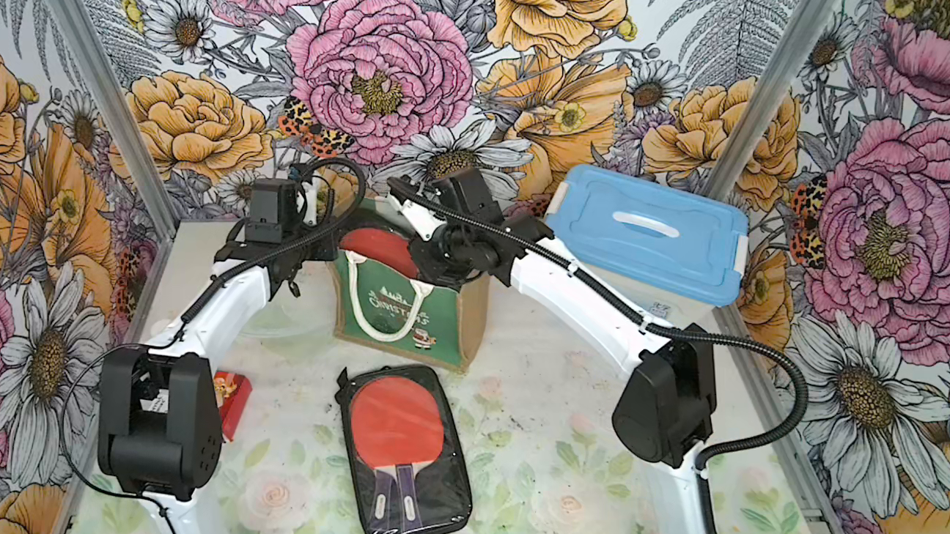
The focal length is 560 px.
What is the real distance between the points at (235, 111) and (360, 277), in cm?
44.7
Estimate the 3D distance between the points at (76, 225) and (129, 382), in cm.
57.6
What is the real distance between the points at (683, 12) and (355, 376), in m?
0.83
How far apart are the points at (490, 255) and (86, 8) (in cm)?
79.4
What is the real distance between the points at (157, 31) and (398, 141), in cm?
46.8
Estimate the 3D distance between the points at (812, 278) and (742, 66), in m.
0.40
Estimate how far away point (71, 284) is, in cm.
92.6
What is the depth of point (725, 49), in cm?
98.0
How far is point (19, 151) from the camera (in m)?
0.80
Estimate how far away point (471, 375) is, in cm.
100.2
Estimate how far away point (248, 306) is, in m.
0.63
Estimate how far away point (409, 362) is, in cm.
101.6
